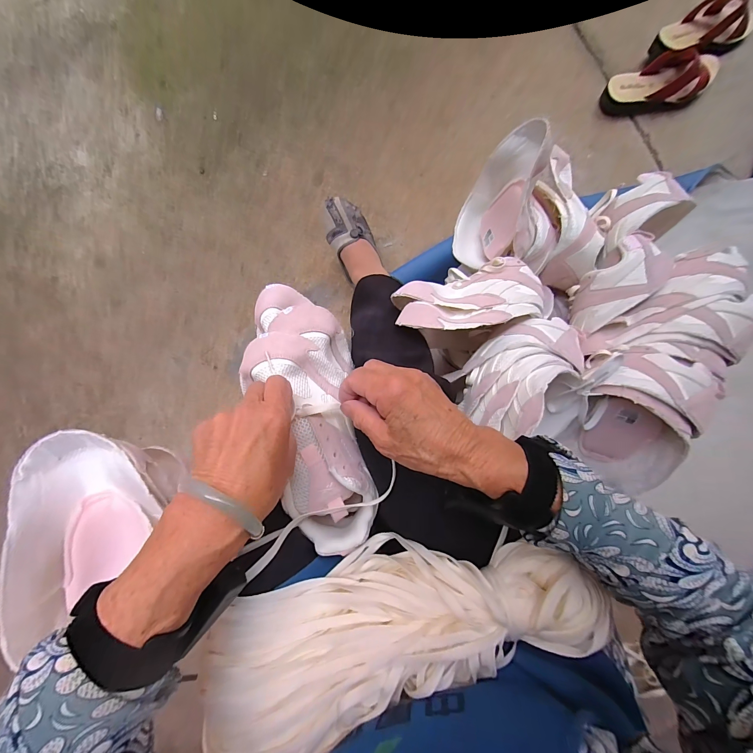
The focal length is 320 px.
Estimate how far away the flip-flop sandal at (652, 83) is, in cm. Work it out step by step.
Endpoints: (603, 91), (717, 73)
Actual size ≈ 24.4 cm
Size in the image = √((717 − 603)² + (91 − 73)²) = 115 px
Distance from the camera = focal length × actual size ÷ size in the image = 320 × 24.4 ÷ 115 = 67.9 cm
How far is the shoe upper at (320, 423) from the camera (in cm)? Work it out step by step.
Endpoints: (279, 283), (330, 555)
Actual size ≈ 30.1 cm
Size in the image = √((330 − 279)² + (555 − 283)²) = 277 px
Distance from the camera = focal length × actual size ÷ size in the image = 320 × 30.1 ÷ 277 = 34.8 cm
